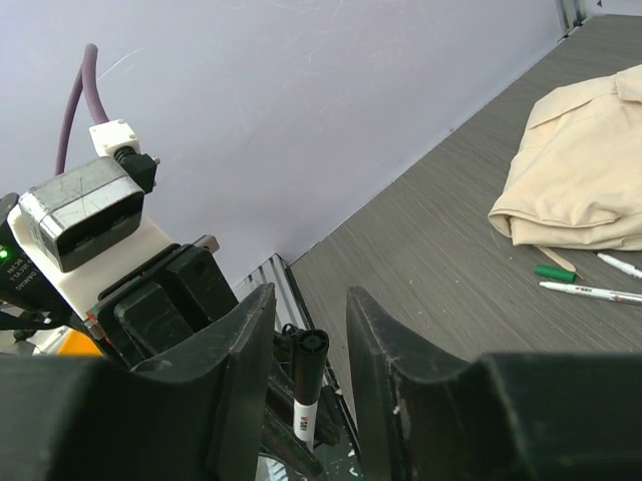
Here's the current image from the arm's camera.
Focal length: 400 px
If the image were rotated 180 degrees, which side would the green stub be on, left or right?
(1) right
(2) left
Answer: 2
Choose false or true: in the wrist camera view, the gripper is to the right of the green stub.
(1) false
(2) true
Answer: 1
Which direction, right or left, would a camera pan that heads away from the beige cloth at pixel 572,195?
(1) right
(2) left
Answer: 2
